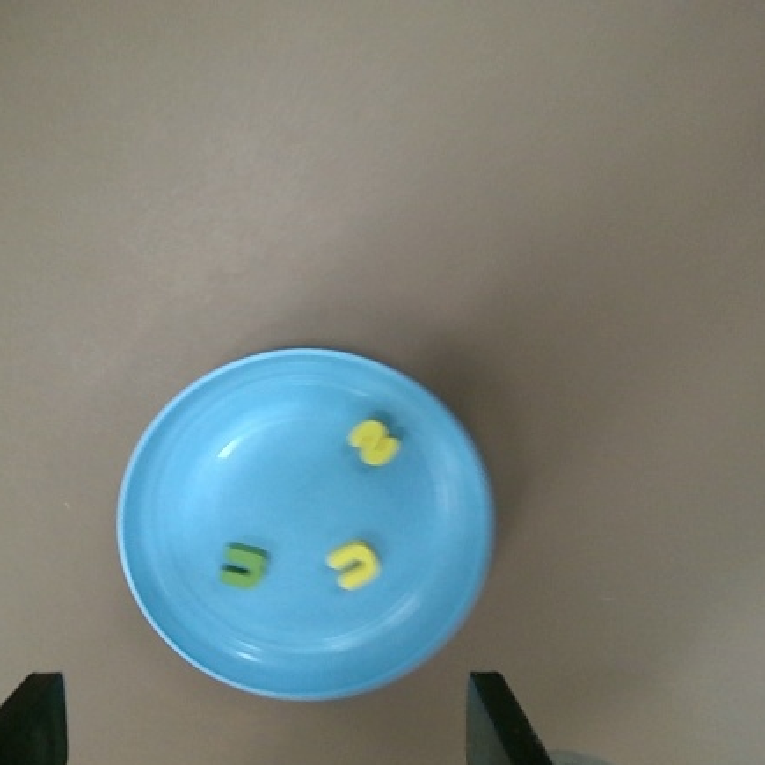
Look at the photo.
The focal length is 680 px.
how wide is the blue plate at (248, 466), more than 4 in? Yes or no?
yes
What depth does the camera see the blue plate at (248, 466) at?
37.5 cm
